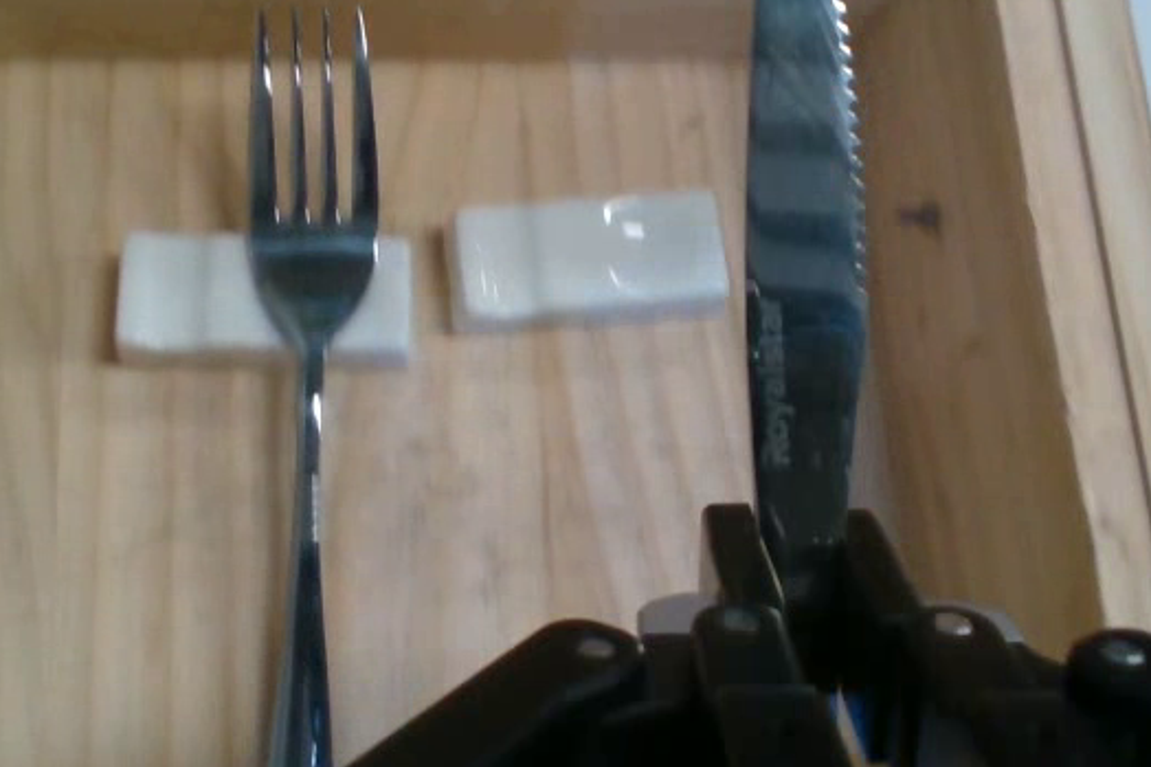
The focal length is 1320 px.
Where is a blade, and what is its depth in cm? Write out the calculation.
Location: (805, 225)
Endpoints: (747, 234), (864, 234)
Size in pixels = 864 - 747 = 117 px
True size ≈ 1.5 cm
Distance from the camera = focal length · true size / size in pixels = 1320 · 1.5 / 117 = 16.9 cm
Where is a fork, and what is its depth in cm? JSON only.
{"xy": [313, 262], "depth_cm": 34.2}
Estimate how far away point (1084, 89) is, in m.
0.310
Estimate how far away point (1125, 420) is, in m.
0.289
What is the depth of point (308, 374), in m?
0.339
